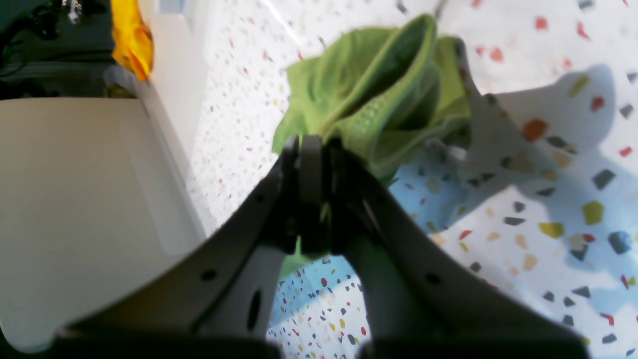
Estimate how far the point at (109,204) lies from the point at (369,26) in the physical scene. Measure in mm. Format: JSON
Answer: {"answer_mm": 815}
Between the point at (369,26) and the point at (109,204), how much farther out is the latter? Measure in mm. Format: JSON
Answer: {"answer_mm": 491}
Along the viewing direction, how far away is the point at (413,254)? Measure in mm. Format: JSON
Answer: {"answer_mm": 64}
